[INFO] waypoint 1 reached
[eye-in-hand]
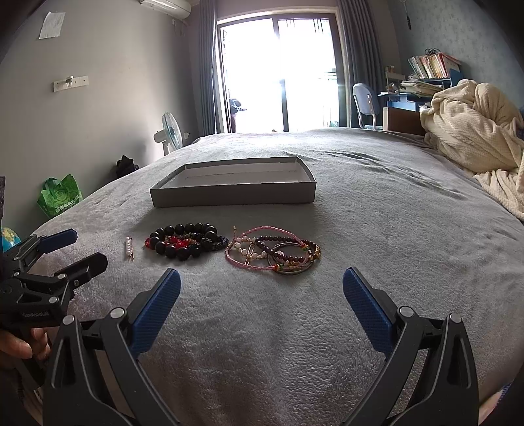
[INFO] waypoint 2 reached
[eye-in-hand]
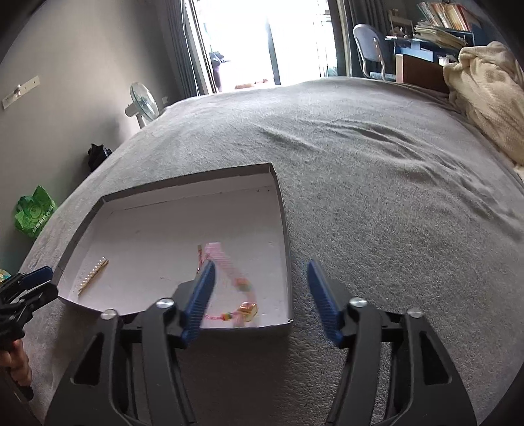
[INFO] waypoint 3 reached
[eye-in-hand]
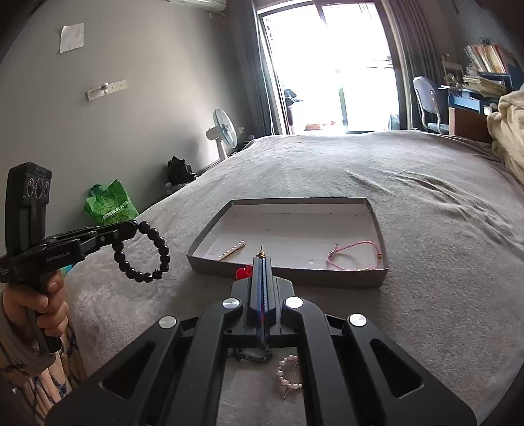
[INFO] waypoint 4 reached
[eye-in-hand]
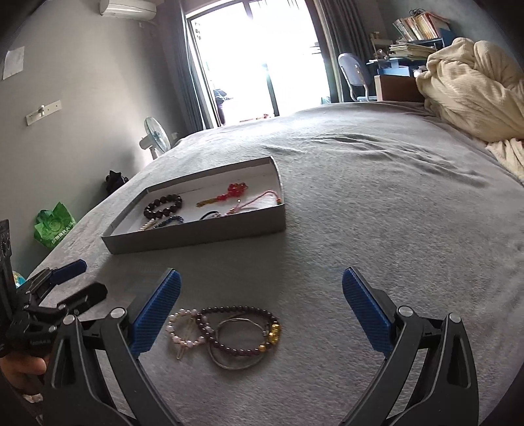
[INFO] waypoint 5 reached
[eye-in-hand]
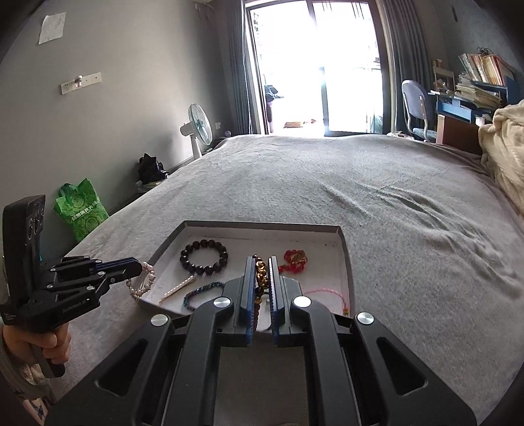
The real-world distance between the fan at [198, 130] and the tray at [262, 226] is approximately 1.625 m.
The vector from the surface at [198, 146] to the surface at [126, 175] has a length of 0.761 m.
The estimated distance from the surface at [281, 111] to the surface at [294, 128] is 0.389 m.
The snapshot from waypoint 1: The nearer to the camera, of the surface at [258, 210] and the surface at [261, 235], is the surface at [261, 235].
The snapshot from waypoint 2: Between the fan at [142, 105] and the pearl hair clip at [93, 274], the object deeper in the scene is the fan.
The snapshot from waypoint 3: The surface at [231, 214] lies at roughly 0.448 m from the camera.
